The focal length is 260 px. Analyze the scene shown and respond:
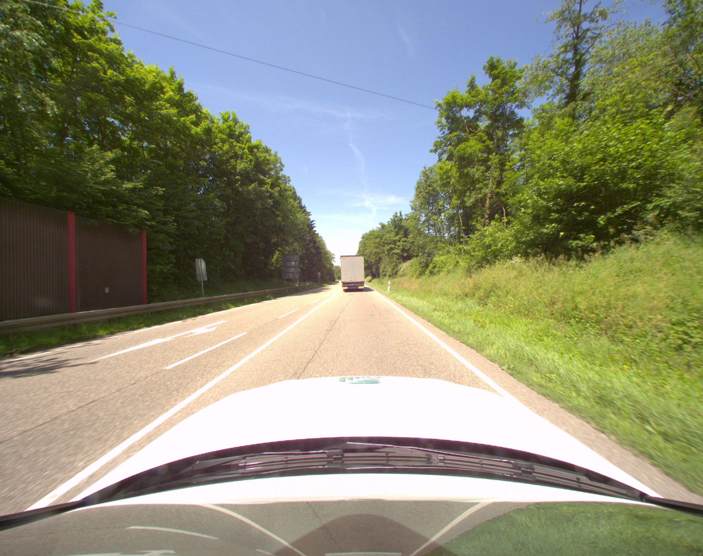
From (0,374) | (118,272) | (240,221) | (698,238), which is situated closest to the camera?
(0,374)

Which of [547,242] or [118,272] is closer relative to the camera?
[547,242]

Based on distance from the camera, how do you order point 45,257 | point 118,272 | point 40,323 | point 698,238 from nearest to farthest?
point 698,238 → point 40,323 → point 45,257 → point 118,272

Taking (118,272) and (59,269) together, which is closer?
(59,269)

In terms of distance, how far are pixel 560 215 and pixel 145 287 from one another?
690 inches

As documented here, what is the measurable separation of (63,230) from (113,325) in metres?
3.76

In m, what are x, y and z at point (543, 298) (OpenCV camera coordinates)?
(5.30, 0.61, 7.43)

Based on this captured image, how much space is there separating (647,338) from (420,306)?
323 inches

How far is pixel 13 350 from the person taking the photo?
20.4ft

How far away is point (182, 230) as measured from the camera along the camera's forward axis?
16905mm

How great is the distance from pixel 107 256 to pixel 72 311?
7.83ft

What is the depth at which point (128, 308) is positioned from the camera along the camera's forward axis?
949 centimetres

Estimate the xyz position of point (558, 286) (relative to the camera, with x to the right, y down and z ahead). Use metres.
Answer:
(5.49, 0.28, 7.15)

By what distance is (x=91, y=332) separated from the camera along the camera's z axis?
316 inches

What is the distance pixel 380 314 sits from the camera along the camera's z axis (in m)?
11.0

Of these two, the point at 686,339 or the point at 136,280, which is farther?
the point at 136,280

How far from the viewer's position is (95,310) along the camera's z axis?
10169 millimetres

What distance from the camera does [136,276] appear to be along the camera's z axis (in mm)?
11972

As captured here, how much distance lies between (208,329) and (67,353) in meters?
3.04

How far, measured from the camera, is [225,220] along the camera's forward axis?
64.7 feet

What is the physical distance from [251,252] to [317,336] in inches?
1006

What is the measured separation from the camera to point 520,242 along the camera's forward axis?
489 inches

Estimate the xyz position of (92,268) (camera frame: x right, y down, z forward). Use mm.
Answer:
(-10106, -314, 10052)
